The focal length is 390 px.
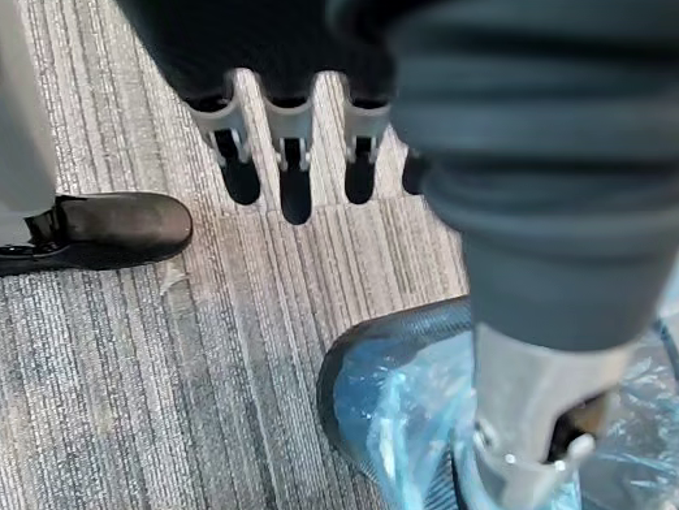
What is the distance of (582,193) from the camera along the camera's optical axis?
0.048 metres

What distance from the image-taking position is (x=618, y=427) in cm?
27.5

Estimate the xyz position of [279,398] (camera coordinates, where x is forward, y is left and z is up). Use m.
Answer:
(0.387, 0.061, -0.145)

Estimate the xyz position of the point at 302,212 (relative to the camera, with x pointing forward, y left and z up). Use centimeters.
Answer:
(18.1, 1.7, 1.9)

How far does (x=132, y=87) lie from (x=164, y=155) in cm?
7.1

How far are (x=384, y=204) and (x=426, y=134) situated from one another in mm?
440

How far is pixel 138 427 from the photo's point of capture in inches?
13.34

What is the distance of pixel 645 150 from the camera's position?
4.3 cm

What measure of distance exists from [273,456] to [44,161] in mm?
318

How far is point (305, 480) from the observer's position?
1.248ft

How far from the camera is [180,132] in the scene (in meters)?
0.408

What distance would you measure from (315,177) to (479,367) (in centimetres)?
40.7

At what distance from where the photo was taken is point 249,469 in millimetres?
363

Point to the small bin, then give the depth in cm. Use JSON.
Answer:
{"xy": [329, 406], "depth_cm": 37.2}

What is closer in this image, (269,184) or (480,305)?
(480,305)

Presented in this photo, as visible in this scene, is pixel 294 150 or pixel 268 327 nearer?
pixel 294 150

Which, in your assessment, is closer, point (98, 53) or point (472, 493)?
point (472, 493)

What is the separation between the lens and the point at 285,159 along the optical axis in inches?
6.24
